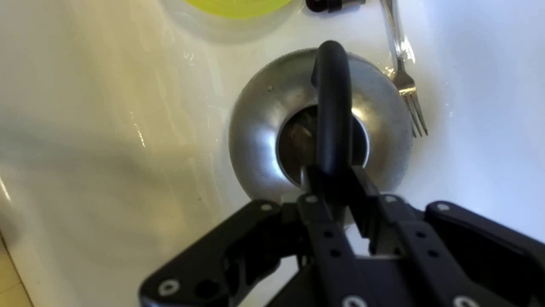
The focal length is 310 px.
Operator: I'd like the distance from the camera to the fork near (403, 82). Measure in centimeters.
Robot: 35.6
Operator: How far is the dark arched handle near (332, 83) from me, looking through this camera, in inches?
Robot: 6.1
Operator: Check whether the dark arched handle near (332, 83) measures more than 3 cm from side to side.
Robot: no
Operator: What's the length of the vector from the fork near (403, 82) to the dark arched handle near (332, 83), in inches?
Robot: 9.3
